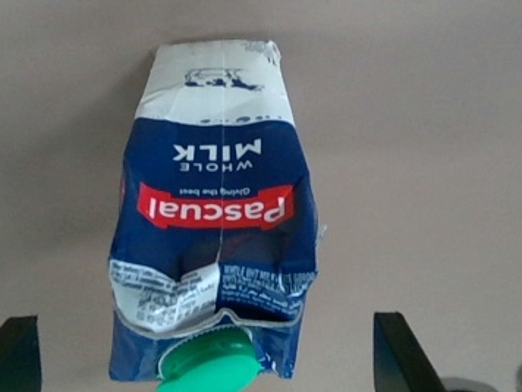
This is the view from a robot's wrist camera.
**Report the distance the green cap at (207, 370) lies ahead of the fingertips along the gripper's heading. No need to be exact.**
0.01 m

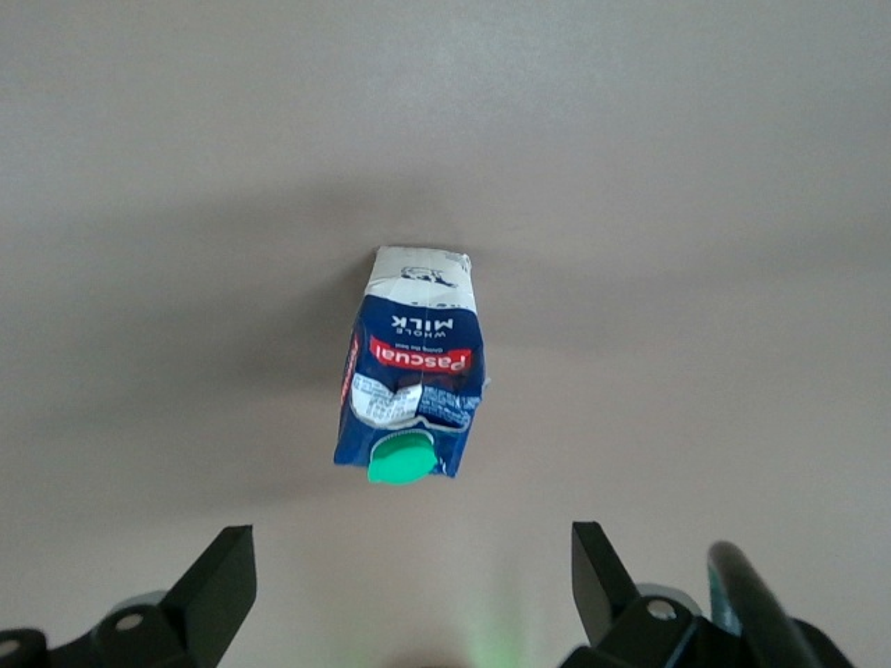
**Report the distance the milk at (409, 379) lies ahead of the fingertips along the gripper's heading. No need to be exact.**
0.11 m

